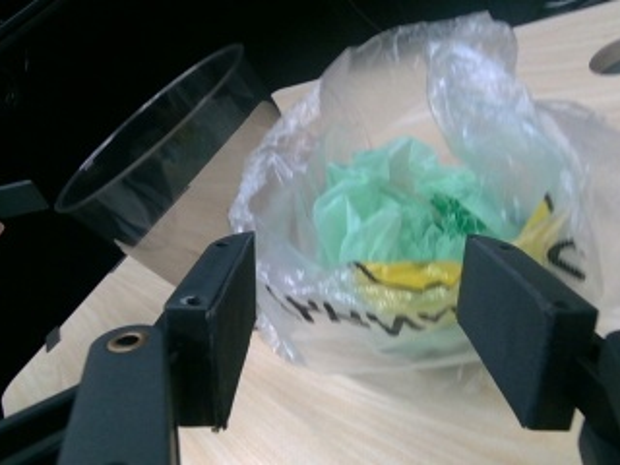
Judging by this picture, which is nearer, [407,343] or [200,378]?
[200,378]

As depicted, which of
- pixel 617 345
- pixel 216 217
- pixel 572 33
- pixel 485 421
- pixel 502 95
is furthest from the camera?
pixel 572 33

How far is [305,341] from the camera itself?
17.5cm

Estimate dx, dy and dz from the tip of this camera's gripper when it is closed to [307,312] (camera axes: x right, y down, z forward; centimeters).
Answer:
(-1.2, 2.3, 4.2)

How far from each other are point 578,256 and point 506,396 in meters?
0.073

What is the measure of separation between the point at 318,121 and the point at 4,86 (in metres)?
1.083

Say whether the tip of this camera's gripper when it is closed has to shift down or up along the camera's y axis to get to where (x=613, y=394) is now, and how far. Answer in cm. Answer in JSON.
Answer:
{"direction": "down", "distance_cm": 1.7}

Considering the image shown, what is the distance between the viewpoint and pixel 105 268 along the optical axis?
1162 millimetres

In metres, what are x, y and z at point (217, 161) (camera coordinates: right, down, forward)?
(-0.054, -0.041, 0.248)

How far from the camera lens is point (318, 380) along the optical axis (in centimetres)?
26.6

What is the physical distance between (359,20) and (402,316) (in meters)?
1.697

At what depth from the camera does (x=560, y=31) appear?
0.367 meters

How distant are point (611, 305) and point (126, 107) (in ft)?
3.967

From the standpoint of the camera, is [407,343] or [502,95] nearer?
[407,343]

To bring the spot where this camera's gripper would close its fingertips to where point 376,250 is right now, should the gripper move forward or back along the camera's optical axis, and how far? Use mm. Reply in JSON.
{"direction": "forward", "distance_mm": 59}

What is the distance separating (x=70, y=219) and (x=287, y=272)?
1.127 metres

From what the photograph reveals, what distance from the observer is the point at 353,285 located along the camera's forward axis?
0.469 ft

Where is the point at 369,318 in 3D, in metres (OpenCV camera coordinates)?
(0.020, 0.029, 0.141)

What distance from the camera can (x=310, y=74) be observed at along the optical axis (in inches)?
59.80

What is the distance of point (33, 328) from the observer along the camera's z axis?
3.516 ft

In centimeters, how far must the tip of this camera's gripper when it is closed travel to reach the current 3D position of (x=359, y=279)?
3.3

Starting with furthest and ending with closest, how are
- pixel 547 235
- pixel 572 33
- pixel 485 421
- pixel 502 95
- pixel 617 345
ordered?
pixel 572 33
pixel 485 421
pixel 502 95
pixel 547 235
pixel 617 345

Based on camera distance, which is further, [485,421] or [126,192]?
[126,192]

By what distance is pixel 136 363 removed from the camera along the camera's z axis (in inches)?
2.42

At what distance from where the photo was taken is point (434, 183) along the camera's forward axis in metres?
0.229

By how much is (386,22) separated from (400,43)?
4.945ft

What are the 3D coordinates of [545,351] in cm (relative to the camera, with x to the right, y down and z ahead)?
(3.9, 2.0, 7.0)
